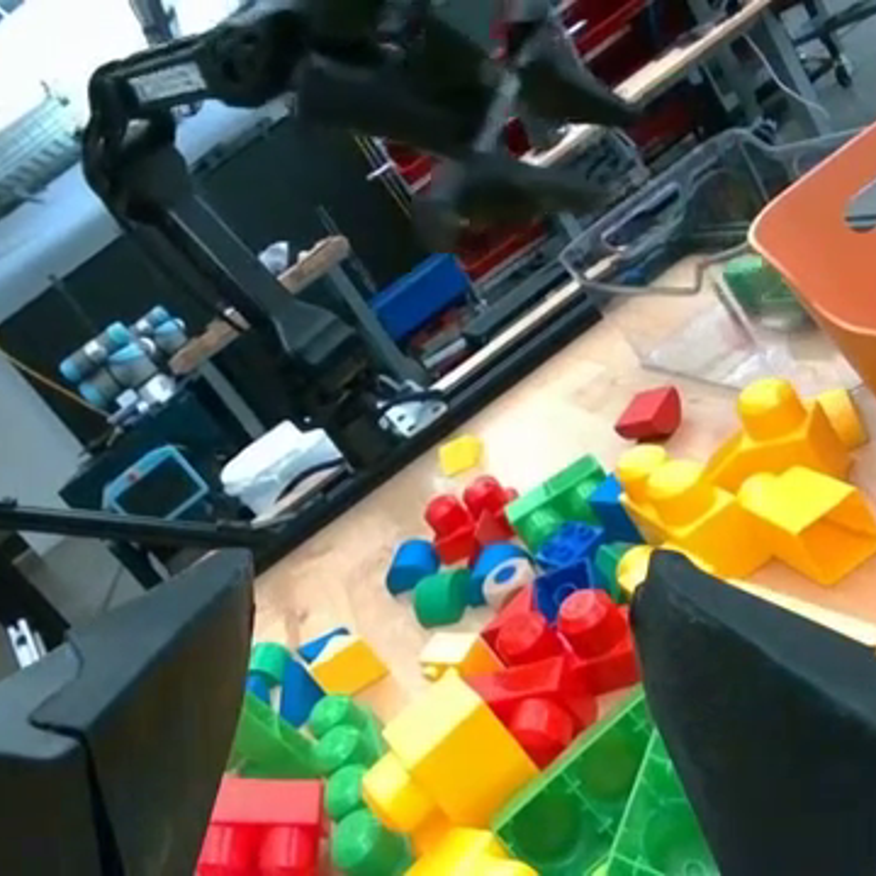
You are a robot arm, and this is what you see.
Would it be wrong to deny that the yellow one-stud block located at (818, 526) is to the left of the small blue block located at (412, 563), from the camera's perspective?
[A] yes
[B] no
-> B
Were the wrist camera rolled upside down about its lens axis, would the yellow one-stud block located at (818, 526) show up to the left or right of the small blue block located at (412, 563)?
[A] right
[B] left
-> B
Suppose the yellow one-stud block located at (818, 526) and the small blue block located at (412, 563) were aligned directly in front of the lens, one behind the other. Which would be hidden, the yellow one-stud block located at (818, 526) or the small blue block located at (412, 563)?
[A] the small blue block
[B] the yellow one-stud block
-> A
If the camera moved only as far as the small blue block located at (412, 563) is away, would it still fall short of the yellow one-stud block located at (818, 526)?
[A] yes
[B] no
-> B
